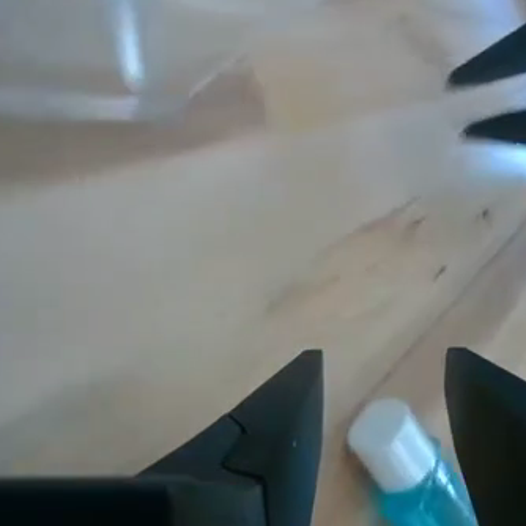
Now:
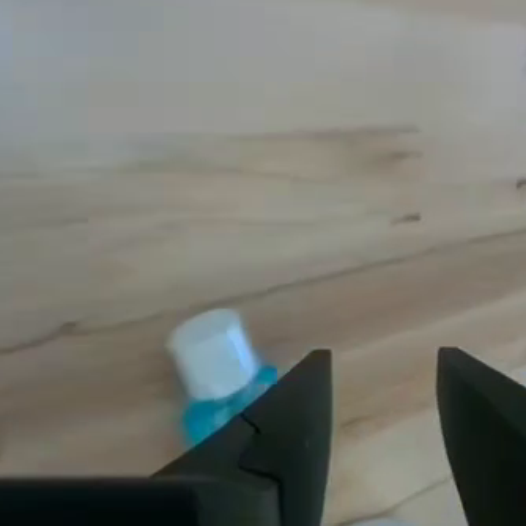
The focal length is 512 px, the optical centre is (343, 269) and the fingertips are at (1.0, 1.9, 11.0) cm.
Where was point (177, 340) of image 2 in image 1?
[355, 439]
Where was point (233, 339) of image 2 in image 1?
[410, 427]
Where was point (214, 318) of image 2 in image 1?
[385, 411]
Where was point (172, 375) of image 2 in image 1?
[364, 472]
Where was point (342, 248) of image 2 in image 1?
[416, 313]
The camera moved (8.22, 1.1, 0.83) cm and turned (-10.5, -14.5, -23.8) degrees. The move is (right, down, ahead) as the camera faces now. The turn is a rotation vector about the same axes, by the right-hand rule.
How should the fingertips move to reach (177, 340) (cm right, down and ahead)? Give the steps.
In image 1: (355, 439)
Lens distortion: small
Corrected for the turn = (355, 439) rotated by (10.5, 14.5, 23.8) degrees = (431, 361)
Shift in x = 431 − 177 = 254 px
Pixels from centre = 431 − 343 = 88 px
Depth = (focal length × move right − pixels from centre × move ahead) ÷ shift = (512 × 8.22 − 88 × 0.83) ÷ 254 = (4208.64 − 73.04) ÷ 254 = 4135.6 ÷ 254 = 16.3 cm
Right of the camera = (x − centre x) × depth ÷ focal length = (177 − 343) × 16.3 ÷ 512 = -5.3 cm
Down from the camera = (y − centre y) × depth ÷ focal length = (340 − 269) × 16.3 ÷ 512 = 2.3 cm
From the fingertips = (right, down, depth) − fingertips = (-5.3, 2.3, 16.3) − (1.0, 1.9, 11.0) = (-6.3, 0.4, 5.3) cm
Would closing now pinch that exact spot? no
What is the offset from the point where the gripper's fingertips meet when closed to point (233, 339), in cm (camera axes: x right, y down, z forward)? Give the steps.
In image 1: (410, 427)
Lens distortion: small
Corrected for the turn = (410, 427) rotated by (10.5, 14.5, 23.8) degrees = (487, 376)
Shift in x = 487 − 233 = 254 px
Pixels from centre = 487 − 343 = 144 px
Depth = (focal length × move right − pixels from centre × move ahead) ÷ shift = (512 × 8.22 − 144 × 0.83) ÷ 254 = (4208.64 − 119.52) ÷ 254 = 4089.12 ÷ 254 = 16.1 cm
Right of the camera = (x − centre x) × depth ÷ focal length = (233 − 343) × 16.1 ÷ 512 = -3.5 cm
Down from the camera = (y − centre y) × depth ÷ focal length = (339 − 269) × 16.1 ÷ 512 = 2.2 cm
From the fingertips = (right, down, depth) − fingertips = (-3.5, 2.2, 16.1) − (1.0, 1.9, 11.0) = (-4.5, 0.3, 5.1) cm
Would closing now pinch that exact spot? no
